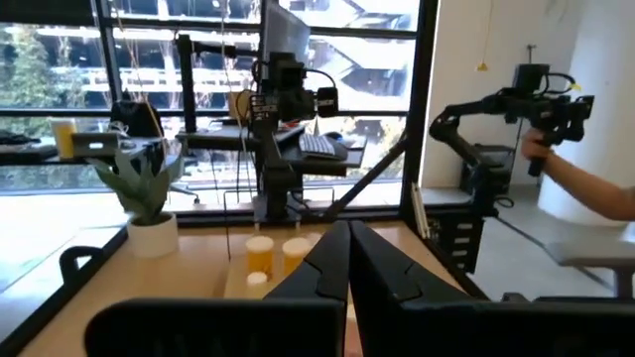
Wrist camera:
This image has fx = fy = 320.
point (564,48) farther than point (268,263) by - 239 cm
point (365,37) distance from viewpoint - 325 cm
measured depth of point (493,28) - 278 cm
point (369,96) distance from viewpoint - 340 cm
